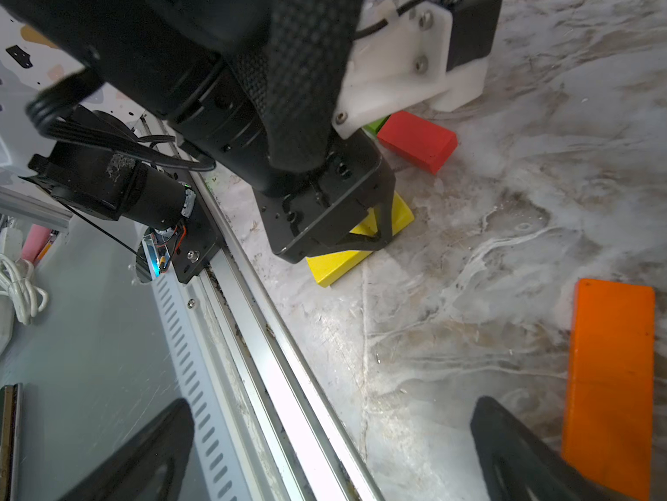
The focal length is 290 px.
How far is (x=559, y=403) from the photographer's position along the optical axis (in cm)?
15.6

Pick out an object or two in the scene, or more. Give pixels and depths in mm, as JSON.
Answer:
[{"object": "marble table", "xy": [509, 241], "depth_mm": 190}, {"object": "long orange block", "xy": [607, 384], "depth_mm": 139}]

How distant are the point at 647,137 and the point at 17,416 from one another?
2.446 feet

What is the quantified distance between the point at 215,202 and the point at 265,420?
241mm

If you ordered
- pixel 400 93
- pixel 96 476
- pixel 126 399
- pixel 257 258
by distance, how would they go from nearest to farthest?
pixel 96 476 < pixel 400 93 < pixel 257 258 < pixel 126 399

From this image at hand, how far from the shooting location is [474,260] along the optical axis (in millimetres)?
198

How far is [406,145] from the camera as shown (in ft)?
0.764

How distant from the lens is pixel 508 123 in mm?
214

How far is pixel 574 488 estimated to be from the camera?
6.1 centimetres

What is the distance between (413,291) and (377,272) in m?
0.032

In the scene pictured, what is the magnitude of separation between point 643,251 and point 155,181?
0.423m

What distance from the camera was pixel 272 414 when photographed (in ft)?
0.783

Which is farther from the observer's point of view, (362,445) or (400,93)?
(362,445)

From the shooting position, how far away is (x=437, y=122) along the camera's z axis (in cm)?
24.3

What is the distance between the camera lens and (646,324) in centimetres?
13.9

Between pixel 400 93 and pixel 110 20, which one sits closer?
pixel 110 20

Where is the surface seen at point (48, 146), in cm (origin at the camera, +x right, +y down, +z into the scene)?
(-24.9, -8.5, 25.3)

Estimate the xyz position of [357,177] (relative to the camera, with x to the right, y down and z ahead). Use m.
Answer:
(0.010, -0.029, 0.125)
